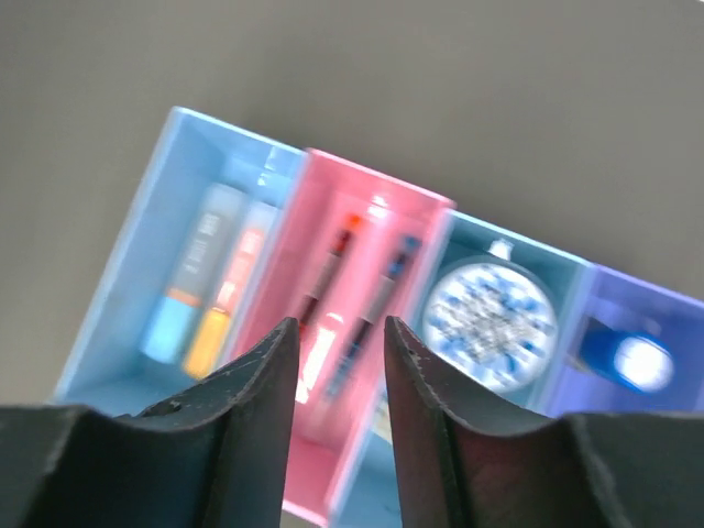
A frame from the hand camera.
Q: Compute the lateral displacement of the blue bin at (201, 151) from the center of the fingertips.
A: Left by 8.5 cm
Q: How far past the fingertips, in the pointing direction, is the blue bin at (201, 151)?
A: Roughly 13.7 cm
